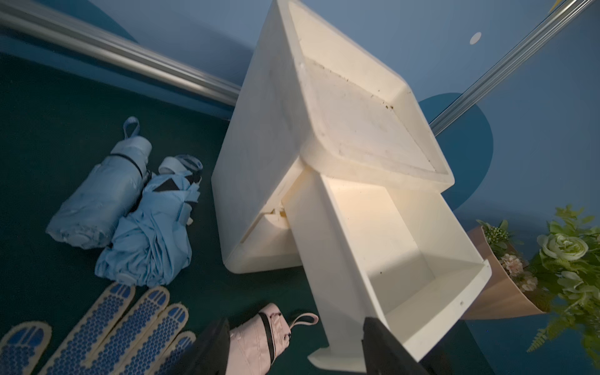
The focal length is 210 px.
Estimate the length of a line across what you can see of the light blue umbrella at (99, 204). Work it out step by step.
Actual size ~ 15.4 cm
Opposite edges: (70, 244), (148, 141)
Size in the image = sqrt((148 - 70)**2 + (244 - 141)**2) = 129 px
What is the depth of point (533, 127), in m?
0.532
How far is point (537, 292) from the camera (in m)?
0.433
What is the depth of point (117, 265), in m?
0.215
